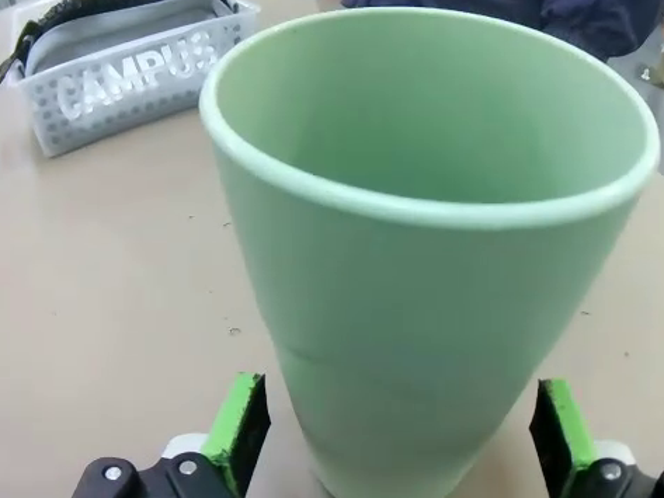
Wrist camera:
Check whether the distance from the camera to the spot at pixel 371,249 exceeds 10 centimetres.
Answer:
Nope.
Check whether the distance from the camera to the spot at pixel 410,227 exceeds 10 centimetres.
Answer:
Nope.
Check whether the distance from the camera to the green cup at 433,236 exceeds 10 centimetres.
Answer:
Nope.
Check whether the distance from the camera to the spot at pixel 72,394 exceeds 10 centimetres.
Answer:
Yep.
